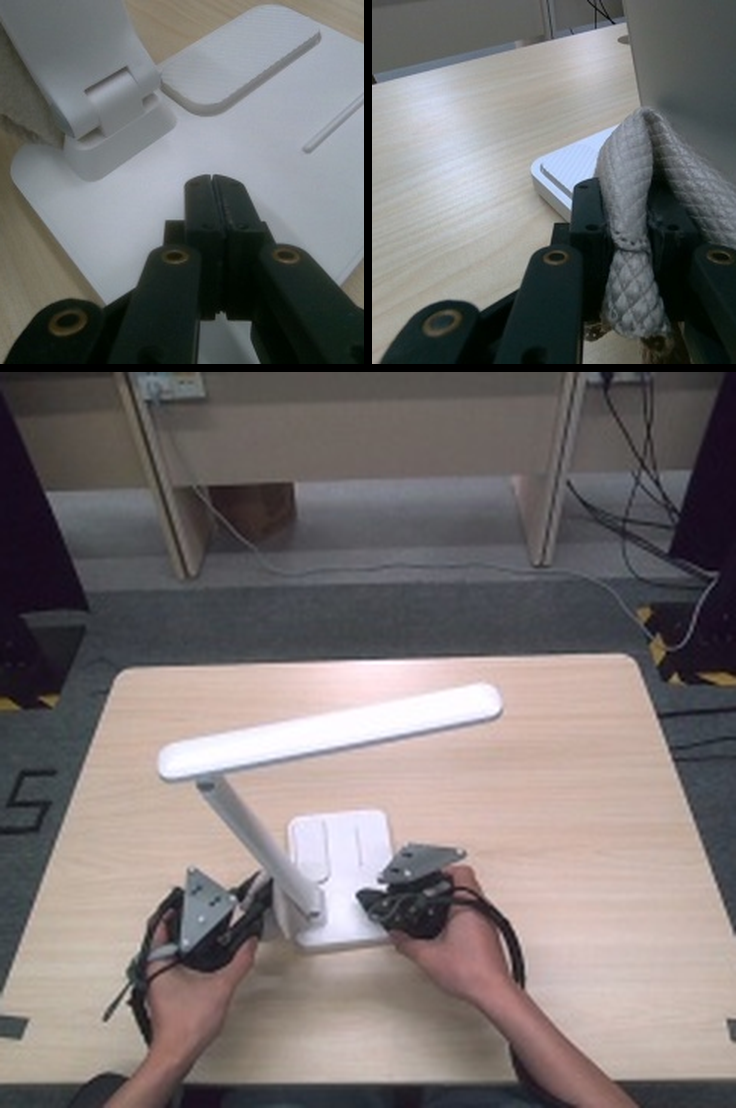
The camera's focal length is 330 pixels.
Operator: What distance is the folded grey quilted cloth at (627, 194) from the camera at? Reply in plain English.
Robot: Somewhere near 8.6 centimeters.
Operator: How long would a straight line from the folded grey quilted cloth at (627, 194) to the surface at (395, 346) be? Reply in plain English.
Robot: About 5.9 centimeters, straight-line.
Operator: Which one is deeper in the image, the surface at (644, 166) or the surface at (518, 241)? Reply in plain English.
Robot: the surface at (518, 241)
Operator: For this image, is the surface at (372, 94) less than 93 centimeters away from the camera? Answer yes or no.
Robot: Yes
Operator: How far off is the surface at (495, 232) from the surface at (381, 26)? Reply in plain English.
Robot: About 150.0 centimeters, straight-line.
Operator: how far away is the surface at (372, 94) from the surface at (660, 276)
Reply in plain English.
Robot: Estimated: 42.5 centimeters.
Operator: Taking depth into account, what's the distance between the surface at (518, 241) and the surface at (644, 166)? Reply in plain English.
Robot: Just about 12.4 centimeters.
